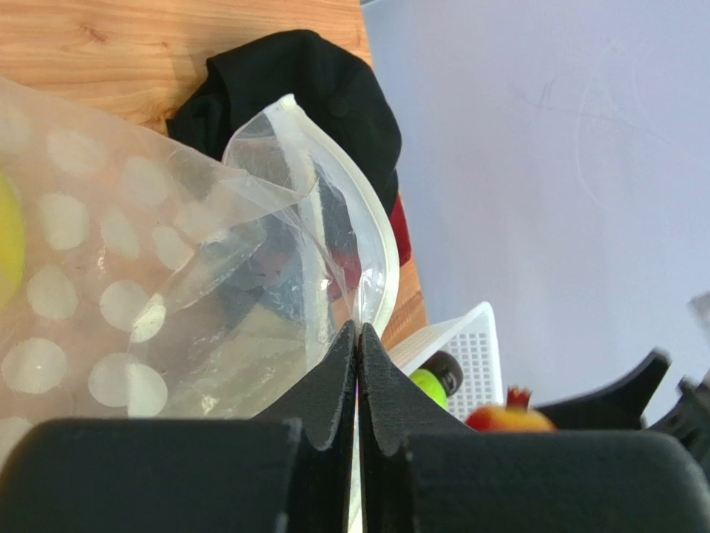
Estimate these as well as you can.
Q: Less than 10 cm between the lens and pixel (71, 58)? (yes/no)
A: No.
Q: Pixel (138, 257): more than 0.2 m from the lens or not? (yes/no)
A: Yes.
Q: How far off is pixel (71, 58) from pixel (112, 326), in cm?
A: I'd say 17.1 cm.
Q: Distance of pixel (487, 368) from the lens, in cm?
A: Approximately 67.6 cm.
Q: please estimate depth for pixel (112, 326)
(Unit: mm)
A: 289 mm, roughly.
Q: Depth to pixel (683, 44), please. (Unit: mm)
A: It's 529 mm away.
